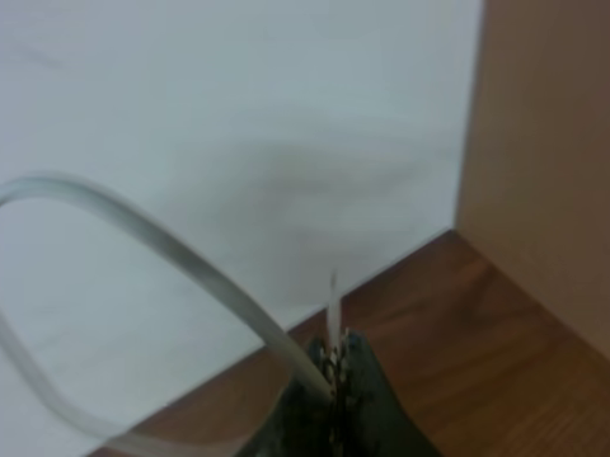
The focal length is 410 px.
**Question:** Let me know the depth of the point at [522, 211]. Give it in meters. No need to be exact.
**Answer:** 0.35 m

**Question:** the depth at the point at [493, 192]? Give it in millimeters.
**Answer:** 376 mm

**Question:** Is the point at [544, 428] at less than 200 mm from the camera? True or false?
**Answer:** false

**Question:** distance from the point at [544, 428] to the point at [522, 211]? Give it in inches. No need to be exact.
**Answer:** 7 in

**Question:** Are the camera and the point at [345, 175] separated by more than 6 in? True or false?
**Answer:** true

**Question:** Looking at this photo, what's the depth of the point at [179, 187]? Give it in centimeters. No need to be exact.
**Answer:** 26 cm

